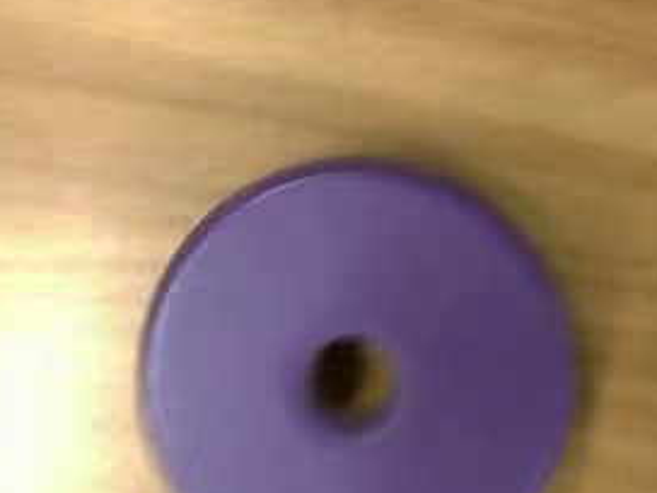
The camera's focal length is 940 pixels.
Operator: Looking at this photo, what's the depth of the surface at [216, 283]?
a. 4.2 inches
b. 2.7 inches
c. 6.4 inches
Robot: c
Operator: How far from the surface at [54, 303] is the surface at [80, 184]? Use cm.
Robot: 2.3 centimeters
